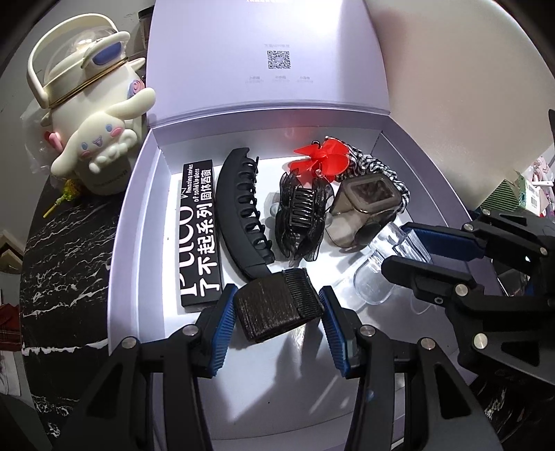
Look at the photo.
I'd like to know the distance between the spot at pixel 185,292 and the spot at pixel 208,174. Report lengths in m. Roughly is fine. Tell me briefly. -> Estimated: 0.09 m.
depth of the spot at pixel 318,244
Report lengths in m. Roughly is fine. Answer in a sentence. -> The spot at pixel 318,244 sits about 0.13 m away.
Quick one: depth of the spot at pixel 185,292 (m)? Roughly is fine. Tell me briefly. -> Looks like 0.11 m.
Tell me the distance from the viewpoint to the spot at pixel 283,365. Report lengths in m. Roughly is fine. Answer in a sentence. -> I'd say 0.11 m.
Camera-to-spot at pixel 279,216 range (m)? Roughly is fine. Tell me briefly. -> 0.14 m from the camera.
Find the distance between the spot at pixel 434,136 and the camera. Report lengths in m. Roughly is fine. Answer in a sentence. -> It's about 0.15 m away.
